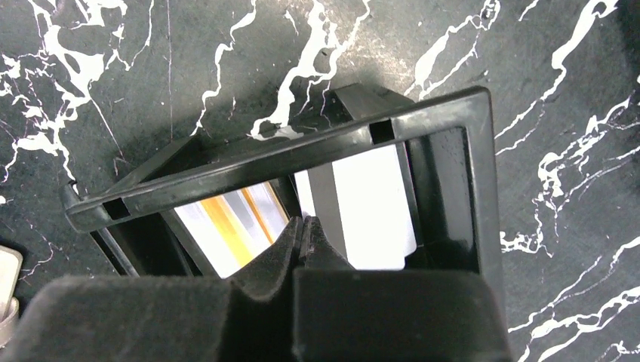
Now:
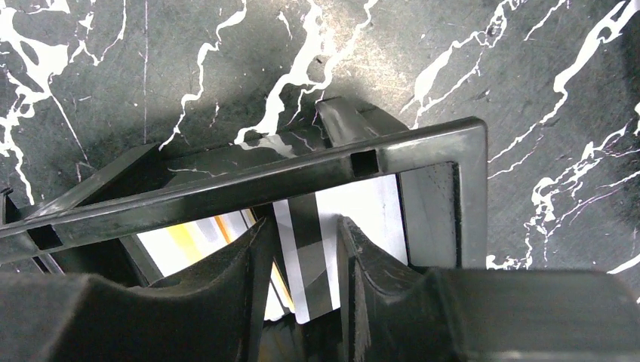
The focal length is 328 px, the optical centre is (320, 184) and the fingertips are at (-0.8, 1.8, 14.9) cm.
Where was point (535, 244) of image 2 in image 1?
[545, 220]
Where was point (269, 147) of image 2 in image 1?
[283, 136]
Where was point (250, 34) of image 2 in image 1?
[261, 33]
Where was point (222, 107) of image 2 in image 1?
[238, 101]
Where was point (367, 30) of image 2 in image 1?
[367, 22]
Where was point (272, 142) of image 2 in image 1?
[285, 132]
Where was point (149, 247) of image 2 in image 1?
[184, 220]
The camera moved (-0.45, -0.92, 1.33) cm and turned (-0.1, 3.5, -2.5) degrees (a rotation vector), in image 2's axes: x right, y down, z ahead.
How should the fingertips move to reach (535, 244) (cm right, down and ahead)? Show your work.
In image 1: (545, 220)
Lens distortion: small
With the camera's turn undone = (545, 220) rotated by (0.1, -3.5, 2.5) degrees = (515, 227)
Shift in x = 515 − 535 = -20 px
Pixels from centre = 515 − 320 = 195 px
Depth = (focal length × move right − pixels from centre × move ahead) / shift = (328 × (-0.45) − 195 × 1.33) / (-20) = (-147.6 − 259.35) / (-20) = -406.95 / (-20) = 20.3 cm
Right of the camera = (x − centre x) × depth / focal length = (535 − 320) × 20.3 / 328 = 13.3 cm
Down from the camera = (y − centre y) × depth / focal length = (244 − 184) × 20.3 / 328 = 3.7 cm
Offset = (right, down, depth) − fingertips = (13.3, 3.7, 20.3) − (-0.8, 1.8, 14.9) = (14.1, 1.9, 5.4) cm
Would the fingertips close on that exact spot? no
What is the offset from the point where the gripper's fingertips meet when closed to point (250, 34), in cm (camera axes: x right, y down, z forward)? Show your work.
In image 1: (261, 33)
Lens distortion: small
With the camera's turn undone = (261, 33) rotated by (0.1, -3.5, 2.5) degrees = (247, 28)
Shift in y = 28 − 34 = -6 px, too small to triangulate
Estimated depth ≈ 14.3 cm
Right of the camera = (x − centre x) × depth / focal length = (250 − 320) × 14.3 / 328 = -3.1 cm
Down from the camera = (y − centre y) × depth / focal length = (34 − 184) × 14.3 / 328 = -6.5 cm
Offset = (right, down, depth) − fingertips = (-3.1, -6.5, 14.3) − (-0.8, 1.8, 14.9) = (-2.3, -8.3, -0.6) cm
Would the fingertips close on that exact spot? no
